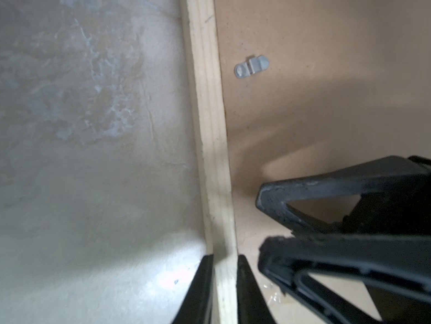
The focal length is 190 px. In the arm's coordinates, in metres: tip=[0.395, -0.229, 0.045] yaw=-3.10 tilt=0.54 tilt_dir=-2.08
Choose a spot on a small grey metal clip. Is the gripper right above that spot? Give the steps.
Small grey metal clip: at (251, 67)
Spot straight below the gripper: (219, 261)
Offset right in the picture ≈ 0.027 m
Offset up in the picture ≈ 0.108 m
Picture right, in the arm's axes = (cos(yaw), sin(yaw)) = (cos(-3.10), sin(-3.10)) = (-0.999, -0.042)
Picture up, in the arm's axes = (-sin(yaw), cos(yaw)) = (0.042, -0.999)
Move = offset right × picture right + offset up × picture up = 0.027 × (-0.999, -0.042) + 0.108 × (0.042, -0.999) = (-0.022, -0.109) m
Target = tip + move = (0.395, -0.229) + (-0.022, -0.109) = (0.373, -0.338) m
Length of the move = √((-0.022)² + (-0.109)²) = 0.111 m
Lined up (within 0.02 m)? 0.111 ≥ 0.02, so no
